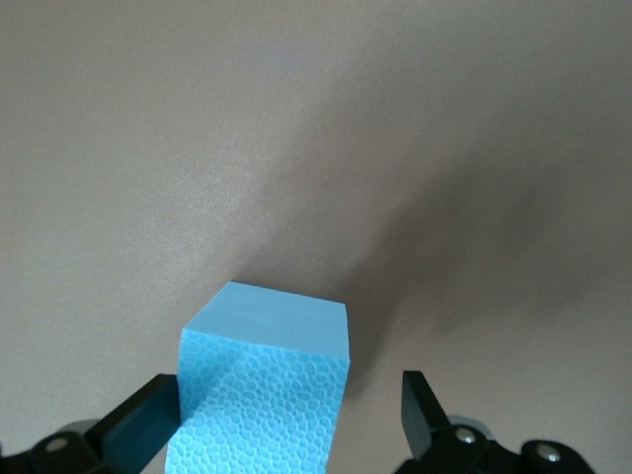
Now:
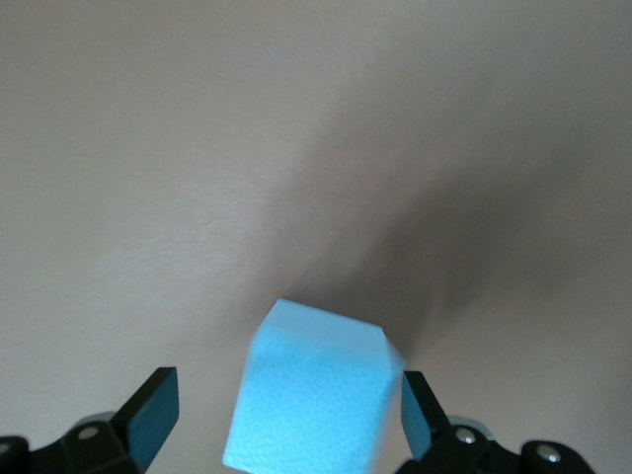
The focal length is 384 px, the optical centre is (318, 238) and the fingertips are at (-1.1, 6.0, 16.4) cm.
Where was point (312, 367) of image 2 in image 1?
[255, 355]
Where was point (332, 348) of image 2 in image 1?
[280, 331]
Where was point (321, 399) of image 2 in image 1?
[270, 391]
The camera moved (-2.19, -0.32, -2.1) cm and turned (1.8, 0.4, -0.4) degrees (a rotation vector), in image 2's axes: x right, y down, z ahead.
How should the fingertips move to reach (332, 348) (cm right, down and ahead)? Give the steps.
Match in image 1: (280, 331)
Lens distortion: small
Without the rotation = (280, 331) rotated by (-1.8, -0.4, 0.4) degrees = (276, 344)
Shift in x = 276 - 332 = -56 px
Pixels from centre = 276 - 318 = -42 px
Depth = (focal length × move right - pixels from centre × move ahead) / shift = (384 × (-2.19) - (-42) × (-2.1)) / (-56) = (-840.96 - 88.2) / (-56) = -929.16 / (-56) = 16.6 cm
Right of the camera = (x - centre x) × depth / focal length = (332 - 318) × 16.6 / 384 = 0.6 cm
Down from the camera = (y - centre y) × depth / focal length = (348 - 238) × 16.6 / 384 = 4.8 cm
Offset = (right, down, depth) - fingertips = (0.6, 4.8, 16.6) - (-1.1, 6.0, 16.4) = (1.7, -1.2, 0.2) cm
Between the fingers? maybe
